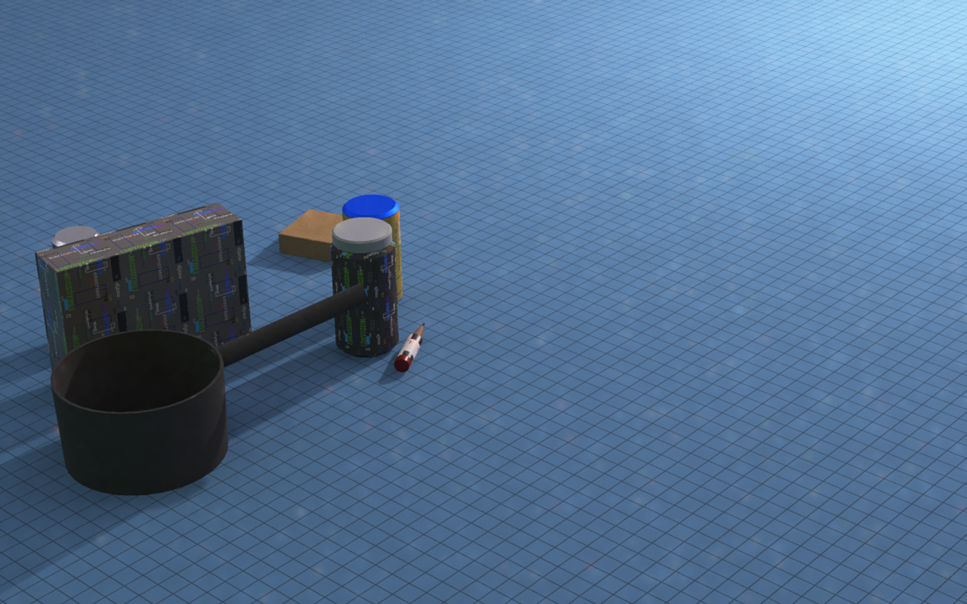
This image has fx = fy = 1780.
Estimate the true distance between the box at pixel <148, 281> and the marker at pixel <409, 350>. Around 1.0 feet.
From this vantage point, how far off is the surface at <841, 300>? Around 6.9 feet.
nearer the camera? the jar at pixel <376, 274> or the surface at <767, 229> The jar at pixel <376, 274>.
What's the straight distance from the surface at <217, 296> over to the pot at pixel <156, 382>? Around 0.4 feet.
